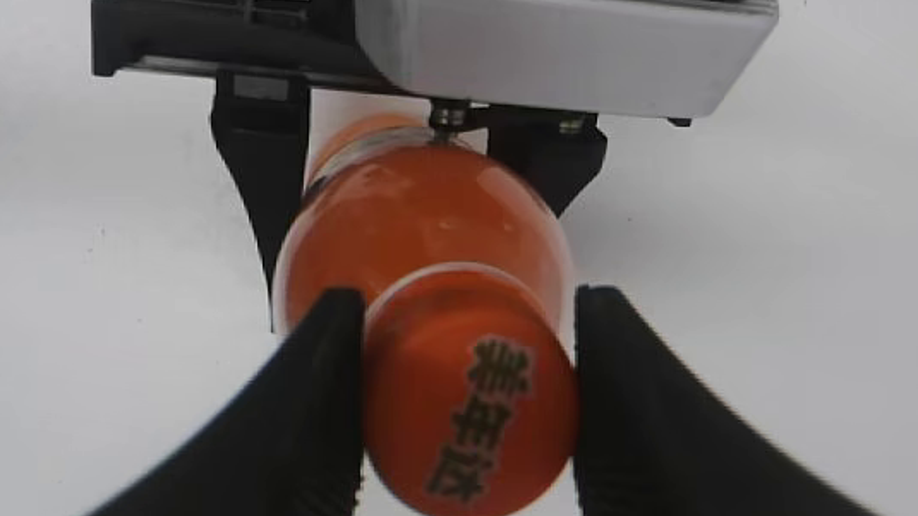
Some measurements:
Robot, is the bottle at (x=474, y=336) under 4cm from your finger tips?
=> Yes.
